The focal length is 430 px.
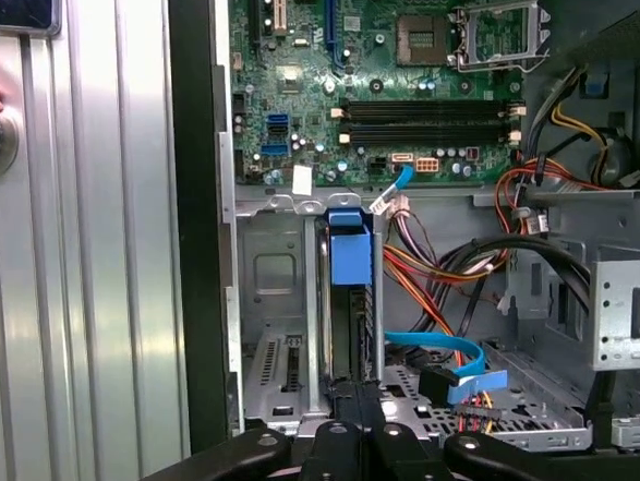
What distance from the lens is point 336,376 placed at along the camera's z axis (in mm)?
239

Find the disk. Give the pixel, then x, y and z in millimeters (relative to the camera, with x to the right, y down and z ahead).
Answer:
(349, 287), at (16, 25, 234)

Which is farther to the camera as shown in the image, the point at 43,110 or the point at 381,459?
the point at 43,110

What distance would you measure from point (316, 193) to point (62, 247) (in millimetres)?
228

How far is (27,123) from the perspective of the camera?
14.37 inches

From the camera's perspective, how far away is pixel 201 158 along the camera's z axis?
204 mm

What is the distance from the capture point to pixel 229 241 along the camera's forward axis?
214 millimetres

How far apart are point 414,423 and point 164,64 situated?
13.39 inches

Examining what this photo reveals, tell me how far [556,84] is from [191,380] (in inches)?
14.47

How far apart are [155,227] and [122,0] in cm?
19.4

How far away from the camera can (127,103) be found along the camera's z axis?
36.8cm

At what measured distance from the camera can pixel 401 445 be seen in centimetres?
10.8

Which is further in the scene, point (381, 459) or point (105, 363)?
point (105, 363)

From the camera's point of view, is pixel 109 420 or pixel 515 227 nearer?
pixel 515 227

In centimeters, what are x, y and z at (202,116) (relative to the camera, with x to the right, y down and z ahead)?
(-5.5, -5.9, 20.2)

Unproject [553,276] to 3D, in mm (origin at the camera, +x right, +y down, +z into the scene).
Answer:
(210, 32, 386)

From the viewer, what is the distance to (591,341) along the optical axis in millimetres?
237

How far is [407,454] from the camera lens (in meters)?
0.103
